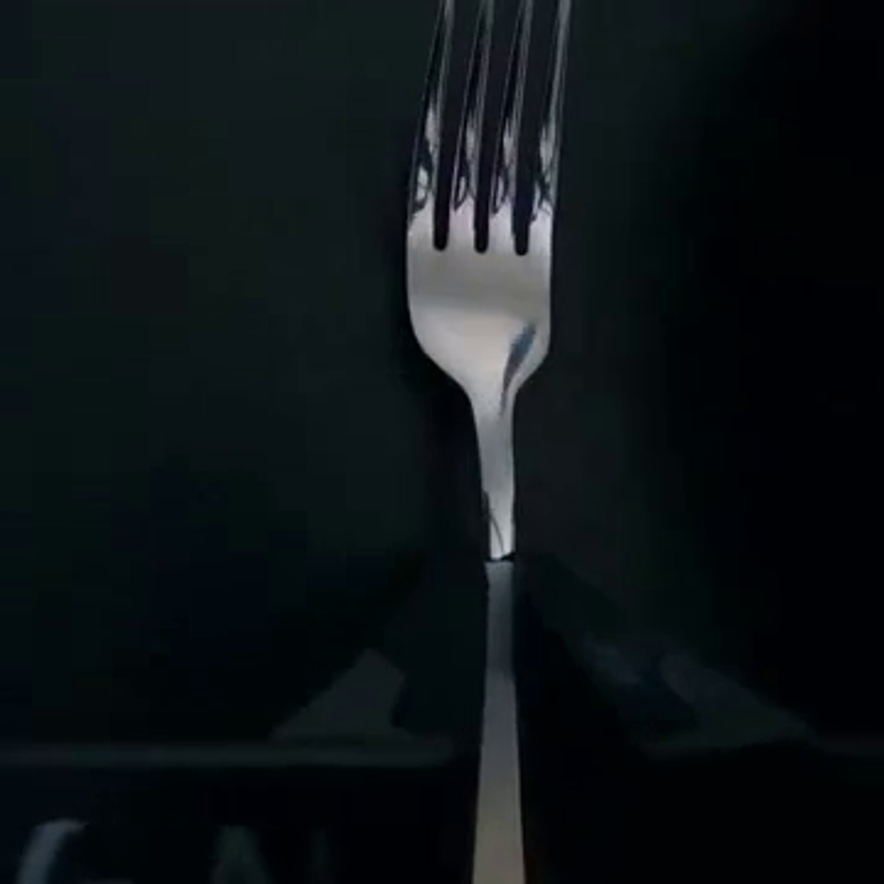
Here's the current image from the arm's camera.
Estimate the gripper-frame move that brings the fingertips to the fork. (Unit: m) Number only. Positive means right and up and forward. Answer: -0.003, +0.039, +0.020
